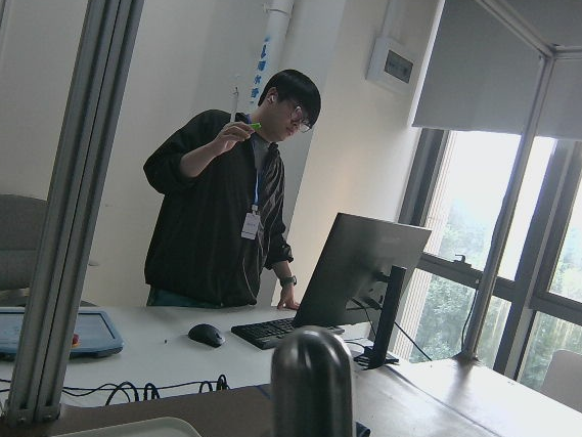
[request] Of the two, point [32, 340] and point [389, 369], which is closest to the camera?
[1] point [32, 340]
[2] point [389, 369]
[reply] [1] point [32, 340]
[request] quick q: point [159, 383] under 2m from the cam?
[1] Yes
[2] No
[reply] [1] Yes
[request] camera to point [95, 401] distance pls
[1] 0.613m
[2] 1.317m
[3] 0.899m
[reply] [3] 0.899m
